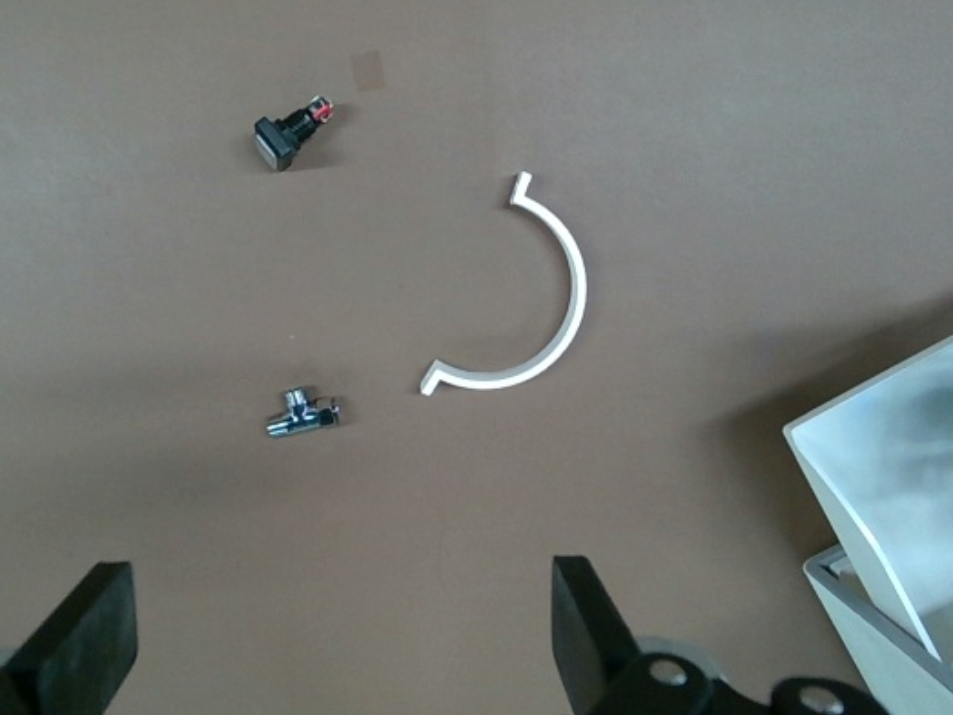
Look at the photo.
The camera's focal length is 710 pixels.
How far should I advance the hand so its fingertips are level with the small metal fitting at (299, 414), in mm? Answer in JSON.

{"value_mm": 412}

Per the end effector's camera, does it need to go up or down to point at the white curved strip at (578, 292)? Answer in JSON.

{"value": "up"}

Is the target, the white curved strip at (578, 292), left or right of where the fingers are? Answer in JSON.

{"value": "right"}

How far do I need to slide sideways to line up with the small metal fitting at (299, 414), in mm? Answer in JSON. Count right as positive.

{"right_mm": -66}

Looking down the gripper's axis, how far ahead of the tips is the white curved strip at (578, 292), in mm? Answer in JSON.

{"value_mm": 405}

